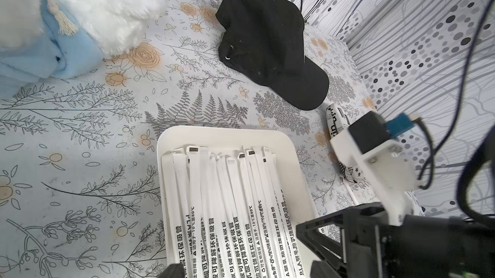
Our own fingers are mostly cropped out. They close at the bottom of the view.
With 4.4 in more along my pointing direction, would I still be short of the shallow white tray near 225,140? Answer yes or no.
Answer: Yes.
Does the ray from the fingers go within 2 in of the shallow white tray near 225,140? Answer yes or no.
Answer: Yes.
